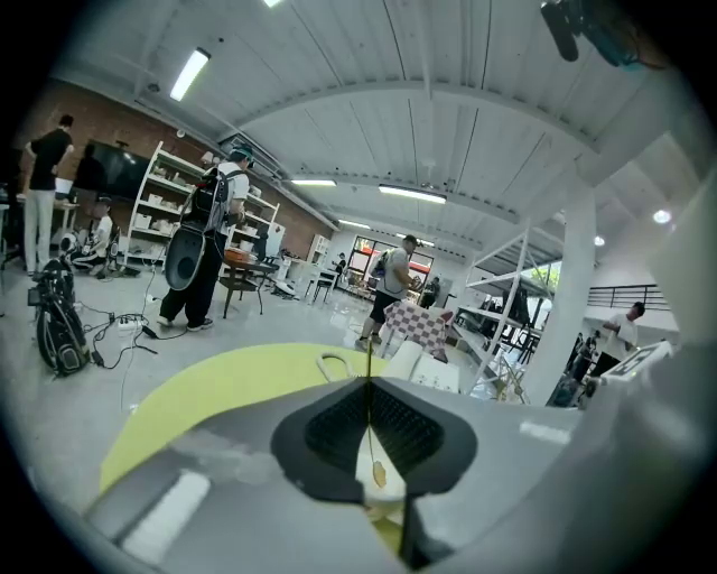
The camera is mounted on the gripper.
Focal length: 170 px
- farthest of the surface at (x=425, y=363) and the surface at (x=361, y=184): surface at (x=361, y=184)
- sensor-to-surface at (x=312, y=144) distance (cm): 228
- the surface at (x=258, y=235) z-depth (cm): 345
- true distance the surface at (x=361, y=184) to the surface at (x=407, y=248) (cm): 186
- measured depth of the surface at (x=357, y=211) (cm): 444
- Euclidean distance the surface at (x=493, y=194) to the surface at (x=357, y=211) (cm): 332
